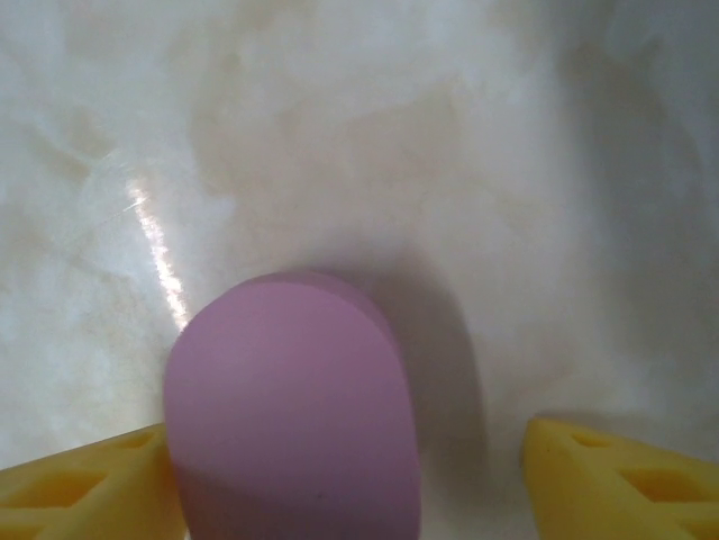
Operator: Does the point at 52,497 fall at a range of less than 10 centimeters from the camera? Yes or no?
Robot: Yes
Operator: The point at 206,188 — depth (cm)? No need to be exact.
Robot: 9
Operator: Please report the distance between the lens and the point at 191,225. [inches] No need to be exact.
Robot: 4
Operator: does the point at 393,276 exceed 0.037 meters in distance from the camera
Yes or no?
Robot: Yes
